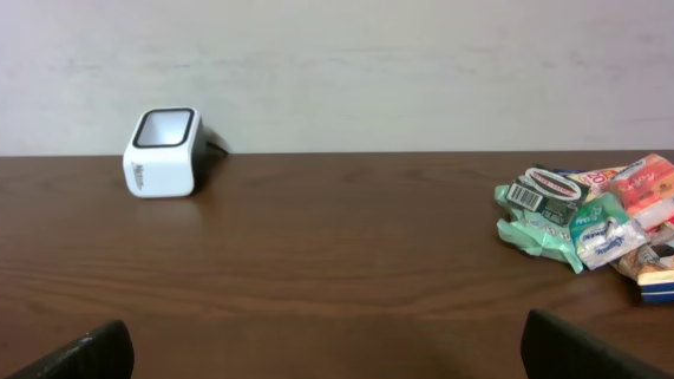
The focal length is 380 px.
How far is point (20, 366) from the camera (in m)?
0.291
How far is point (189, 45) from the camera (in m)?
0.543
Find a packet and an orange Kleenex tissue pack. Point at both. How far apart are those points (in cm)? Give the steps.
Packet: at (538, 236), depth ~ 36.8 cm
Orange Kleenex tissue pack: at (656, 190), depth ~ 35.3 cm
Offset in the image plane ~ 11.1 cm
Depth offset = 36.8 - 35.3 = 1.5 cm
Distance = sqrt(offset in the image plane**2 + depth offset**2) = sqrt(11.1**2 + 1.5**2) = 11.2 cm
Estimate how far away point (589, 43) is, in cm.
53.2
